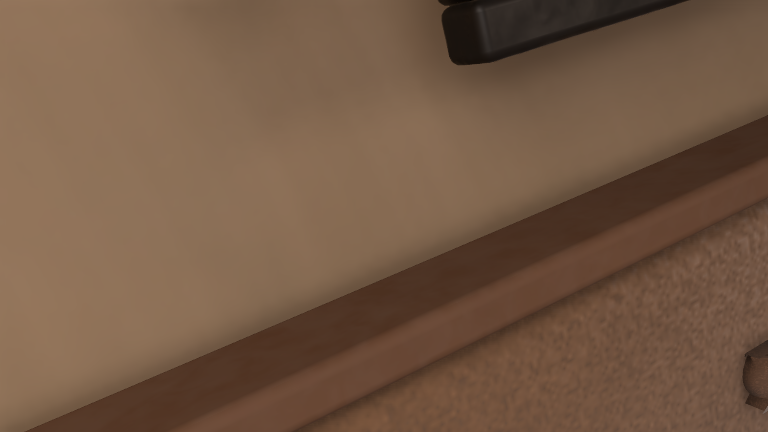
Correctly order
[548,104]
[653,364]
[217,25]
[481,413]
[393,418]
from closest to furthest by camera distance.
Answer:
[393,418] → [481,413] → [217,25] → [653,364] → [548,104]

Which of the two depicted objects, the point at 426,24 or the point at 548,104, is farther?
the point at 548,104

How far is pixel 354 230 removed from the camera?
796mm

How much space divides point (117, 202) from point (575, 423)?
0.49 meters

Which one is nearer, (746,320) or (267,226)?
(267,226)

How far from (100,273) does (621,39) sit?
0.69 metres

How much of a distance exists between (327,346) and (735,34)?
788mm

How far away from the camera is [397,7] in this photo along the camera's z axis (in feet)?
2.57

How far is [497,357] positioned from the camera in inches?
25.86

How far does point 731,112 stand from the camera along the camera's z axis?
1.04 metres

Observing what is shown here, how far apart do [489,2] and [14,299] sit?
491 millimetres

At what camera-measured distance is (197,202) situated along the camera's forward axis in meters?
0.71

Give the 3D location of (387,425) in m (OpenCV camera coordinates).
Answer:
(0.003, 0.178, 0.612)

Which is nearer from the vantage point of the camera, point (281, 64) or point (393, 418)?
point (393, 418)

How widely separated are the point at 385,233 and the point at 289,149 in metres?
0.15

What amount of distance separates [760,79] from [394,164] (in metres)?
0.61

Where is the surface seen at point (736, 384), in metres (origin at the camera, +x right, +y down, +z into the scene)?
(0.398, 0.190, 0.813)

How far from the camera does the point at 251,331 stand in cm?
75.8

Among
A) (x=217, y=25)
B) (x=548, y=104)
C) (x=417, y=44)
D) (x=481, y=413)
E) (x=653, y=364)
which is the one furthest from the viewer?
(x=548, y=104)

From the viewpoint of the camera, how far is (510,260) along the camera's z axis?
668mm

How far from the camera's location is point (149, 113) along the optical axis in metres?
0.68

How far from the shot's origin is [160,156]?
69.4 cm

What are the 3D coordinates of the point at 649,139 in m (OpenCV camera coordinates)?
(0.360, -0.104, 0.976)
